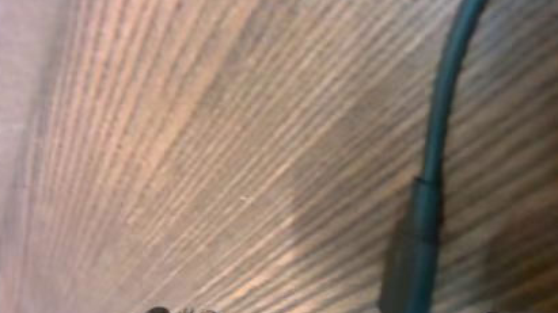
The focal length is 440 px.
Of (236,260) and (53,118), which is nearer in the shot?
(236,260)

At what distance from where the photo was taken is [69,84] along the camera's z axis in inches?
8.45

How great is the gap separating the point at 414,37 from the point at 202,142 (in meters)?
0.088

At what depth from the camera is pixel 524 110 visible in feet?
0.276

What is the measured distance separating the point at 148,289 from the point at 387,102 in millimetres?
167

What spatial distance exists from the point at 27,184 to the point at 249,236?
7.85 inches

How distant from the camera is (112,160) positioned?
8.24 inches

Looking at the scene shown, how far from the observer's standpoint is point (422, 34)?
9.5 cm

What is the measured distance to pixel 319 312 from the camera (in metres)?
0.142

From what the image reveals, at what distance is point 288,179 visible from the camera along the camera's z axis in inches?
5.33

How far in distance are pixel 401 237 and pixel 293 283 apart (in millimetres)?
50

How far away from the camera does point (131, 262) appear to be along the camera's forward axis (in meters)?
0.226

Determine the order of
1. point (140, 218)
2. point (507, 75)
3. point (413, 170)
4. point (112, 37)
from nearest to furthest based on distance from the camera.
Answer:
1. point (507, 75)
2. point (413, 170)
3. point (112, 37)
4. point (140, 218)

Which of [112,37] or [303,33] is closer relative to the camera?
[303,33]

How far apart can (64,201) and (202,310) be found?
11.8 cm

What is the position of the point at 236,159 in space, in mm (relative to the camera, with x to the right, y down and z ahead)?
(-13, 1, 150)

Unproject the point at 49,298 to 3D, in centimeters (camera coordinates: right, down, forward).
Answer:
(-16.3, 10.3, 33.4)

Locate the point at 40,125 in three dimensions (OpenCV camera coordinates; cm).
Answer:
(-12.6, -1.6, 25.2)

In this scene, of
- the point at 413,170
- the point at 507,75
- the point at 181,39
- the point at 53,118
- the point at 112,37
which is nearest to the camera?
the point at 507,75

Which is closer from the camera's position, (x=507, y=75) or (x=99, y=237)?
(x=507, y=75)

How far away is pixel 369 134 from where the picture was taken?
0.111 meters

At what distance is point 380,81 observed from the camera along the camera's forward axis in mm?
105

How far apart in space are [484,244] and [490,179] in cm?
1.6
